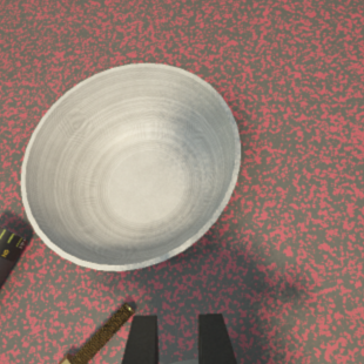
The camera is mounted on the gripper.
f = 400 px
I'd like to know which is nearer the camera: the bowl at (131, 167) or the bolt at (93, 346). Comparing the bowl at (131, 167) and the bolt at (93, 346), the smaller distance from the camera belongs to the bolt.
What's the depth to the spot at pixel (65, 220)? The distance between the camera and the spot at pixel (65, 220) comes out to 26.4 cm.
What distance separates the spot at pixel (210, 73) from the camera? From the viewpoint of this photo, the spot at pixel (210, 73) is 32.0 cm away.
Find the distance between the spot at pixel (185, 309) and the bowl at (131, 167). Between the spot at pixel (185, 309) and the bowl at (131, 167), the distance is 10.9 cm.
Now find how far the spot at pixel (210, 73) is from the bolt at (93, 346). The estimated distance from the spot at pixel (210, 73) to the bolt at (93, 346) is 21.9 cm.
